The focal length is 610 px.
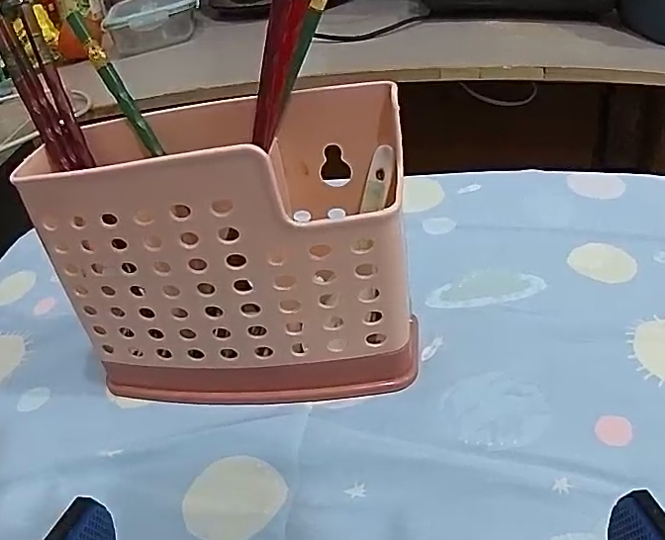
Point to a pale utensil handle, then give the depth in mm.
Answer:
(375, 189), 304 mm

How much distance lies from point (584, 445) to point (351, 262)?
0.460 ft

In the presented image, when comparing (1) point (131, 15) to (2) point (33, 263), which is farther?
(1) point (131, 15)

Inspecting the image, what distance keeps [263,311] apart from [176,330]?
5.1 centimetres

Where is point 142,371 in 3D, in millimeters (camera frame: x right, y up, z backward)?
(-108, -55, -332)

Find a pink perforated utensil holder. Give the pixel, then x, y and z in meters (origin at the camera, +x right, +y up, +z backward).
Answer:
[222,273], at (-0.051, -0.001, -0.279)

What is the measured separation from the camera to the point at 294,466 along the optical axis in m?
0.285

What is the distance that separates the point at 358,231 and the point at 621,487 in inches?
6.52

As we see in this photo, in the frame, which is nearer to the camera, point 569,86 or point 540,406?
point 540,406

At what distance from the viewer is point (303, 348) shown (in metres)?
0.308

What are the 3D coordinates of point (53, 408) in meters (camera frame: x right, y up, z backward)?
(-0.172, -0.081, -0.342)

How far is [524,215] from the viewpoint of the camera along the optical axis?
43.5 cm

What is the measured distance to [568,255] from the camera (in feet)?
1.281

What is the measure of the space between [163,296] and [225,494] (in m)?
0.100

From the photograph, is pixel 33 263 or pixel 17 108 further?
pixel 17 108

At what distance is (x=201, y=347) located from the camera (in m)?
0.310

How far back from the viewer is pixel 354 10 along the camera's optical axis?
35.07 inches

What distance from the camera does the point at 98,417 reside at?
331 mm

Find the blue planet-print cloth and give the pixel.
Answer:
(558, 382)

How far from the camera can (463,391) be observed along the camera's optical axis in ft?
1.006
